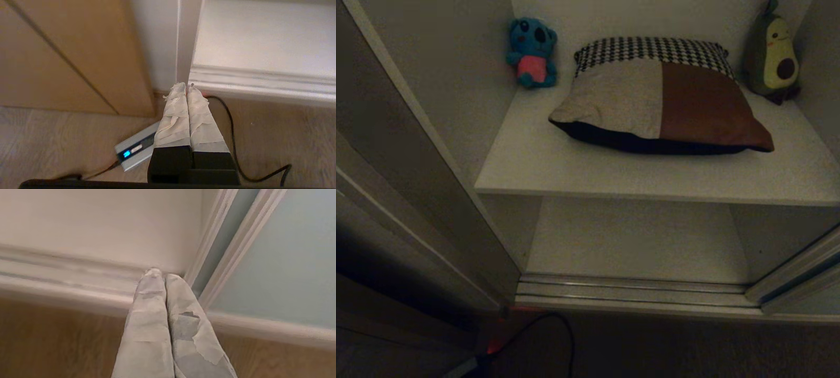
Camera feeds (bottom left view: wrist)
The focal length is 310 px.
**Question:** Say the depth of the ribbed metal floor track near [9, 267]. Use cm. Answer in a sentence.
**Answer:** Relative to the camera, the ribbed metal floor track near [9, 267] sits at a depth of 68.3 cm.

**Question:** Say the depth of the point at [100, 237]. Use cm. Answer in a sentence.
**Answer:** The point at [100, 237] lies at roughly 75.1 cm from the camera.

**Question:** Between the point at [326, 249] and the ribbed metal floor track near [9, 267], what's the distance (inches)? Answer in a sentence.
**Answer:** Between the point at [326, 249] and the ribbed metal floor track near [9, 267], the distance is 25.0 in.

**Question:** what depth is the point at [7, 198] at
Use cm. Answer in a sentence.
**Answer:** The estimated depth of the point at [7, 198] from the camera is 75.7 cm.

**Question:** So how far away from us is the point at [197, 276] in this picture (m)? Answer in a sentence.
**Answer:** The point at [197, 276] lies at roughly 0.630 m from the camera.

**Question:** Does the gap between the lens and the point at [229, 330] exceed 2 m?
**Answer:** No

